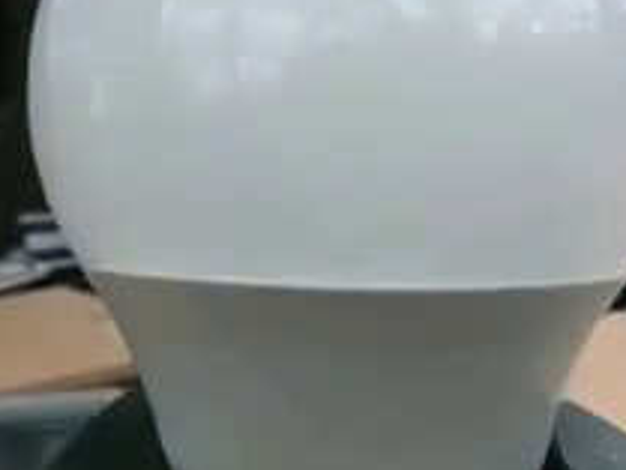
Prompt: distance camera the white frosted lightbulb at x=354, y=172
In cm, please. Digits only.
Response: 7.0

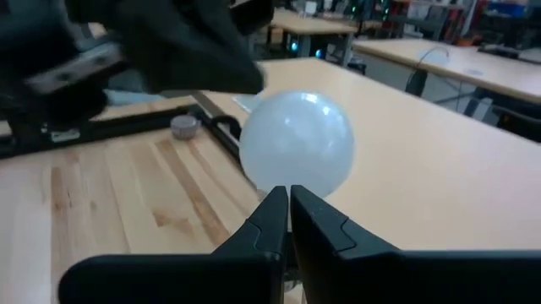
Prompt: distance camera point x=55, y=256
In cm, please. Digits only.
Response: 37.3

